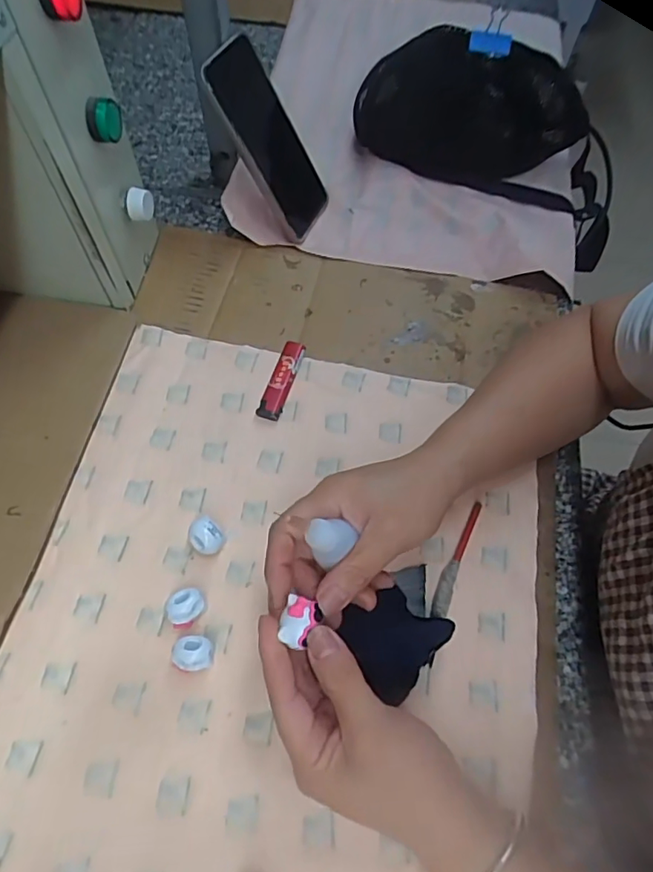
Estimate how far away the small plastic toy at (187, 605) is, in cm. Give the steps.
Edges: (185, 587), (185, 629)
True span ≈ 2.7 cm
Span in the image = 629 − 587 = 42 px
Focal length ≈ 540 px
Distance = focal length × true span ÷ span in the image = 540 × 2.7 ÷ 42 = 34.7 cm
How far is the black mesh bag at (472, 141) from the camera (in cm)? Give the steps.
Edges: (357, 89), (609, 234)
True span ≈ 30.5 cm
Span in the image = √((609 − 357)² + (234 − 89)²) = 291 px
Distance = focal length × true span ÷ span in the image = 540 × 30.5 ÷ 291 = 56.6 cm
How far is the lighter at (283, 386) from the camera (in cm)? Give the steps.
Edges: (298, 343), (264, 419)
True span ≈ 7.0 cm
Span in the image = √((298 − 264)² + (419 − 343)²) = 83 px
Distance = focal length × true span ÷ span in the image = 540 × 7.0 ÷ 83 = 45.5 cm
